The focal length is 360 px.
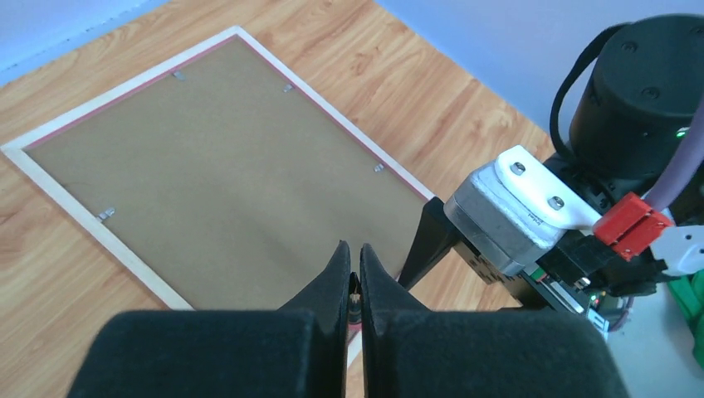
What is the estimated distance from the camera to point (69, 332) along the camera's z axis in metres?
0.345

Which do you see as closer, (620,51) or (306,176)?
(620,51)

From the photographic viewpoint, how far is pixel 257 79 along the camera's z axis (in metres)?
0.519

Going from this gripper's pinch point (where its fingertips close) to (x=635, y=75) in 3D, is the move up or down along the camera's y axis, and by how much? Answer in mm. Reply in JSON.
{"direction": "up", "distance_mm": 74}

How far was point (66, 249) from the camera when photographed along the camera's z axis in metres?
0.371

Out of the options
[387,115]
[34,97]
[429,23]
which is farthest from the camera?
[429,23]

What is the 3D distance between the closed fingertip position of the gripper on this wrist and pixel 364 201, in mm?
343

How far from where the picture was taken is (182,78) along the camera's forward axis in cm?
48.2

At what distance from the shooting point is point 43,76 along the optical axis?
17.18 inches

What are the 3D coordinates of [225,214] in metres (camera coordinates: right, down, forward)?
(-0.158, 0.014, 0.426)

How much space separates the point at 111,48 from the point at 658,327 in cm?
92.1

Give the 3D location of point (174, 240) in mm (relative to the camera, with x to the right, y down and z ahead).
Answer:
(-205, 43, 398)

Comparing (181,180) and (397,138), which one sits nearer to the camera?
(181,180)

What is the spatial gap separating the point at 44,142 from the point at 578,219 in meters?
0.525

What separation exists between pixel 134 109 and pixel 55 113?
3.32 inches

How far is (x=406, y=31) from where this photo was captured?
679 millimetres

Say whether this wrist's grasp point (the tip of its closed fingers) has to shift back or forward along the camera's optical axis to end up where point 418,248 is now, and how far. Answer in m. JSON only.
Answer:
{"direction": "forward", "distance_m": 0.083}

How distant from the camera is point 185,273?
38.8 centimetres

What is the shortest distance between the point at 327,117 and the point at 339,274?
450 millimetres

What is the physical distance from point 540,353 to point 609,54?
183 millimetres

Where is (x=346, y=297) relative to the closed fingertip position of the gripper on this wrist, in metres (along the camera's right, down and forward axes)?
(-0.002, 0.005, -0.058)

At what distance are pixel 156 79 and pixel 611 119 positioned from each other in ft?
1.672

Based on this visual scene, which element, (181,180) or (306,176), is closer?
(181,180)

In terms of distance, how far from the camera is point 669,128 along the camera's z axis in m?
0.150

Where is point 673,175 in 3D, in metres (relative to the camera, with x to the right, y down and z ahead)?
(0.115, -0.010, 0.129)

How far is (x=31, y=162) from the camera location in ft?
1.271

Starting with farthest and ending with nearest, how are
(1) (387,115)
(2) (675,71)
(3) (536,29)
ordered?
1. (3) (536,29)
2. (1) (387,115)
3. (2) (675,71)
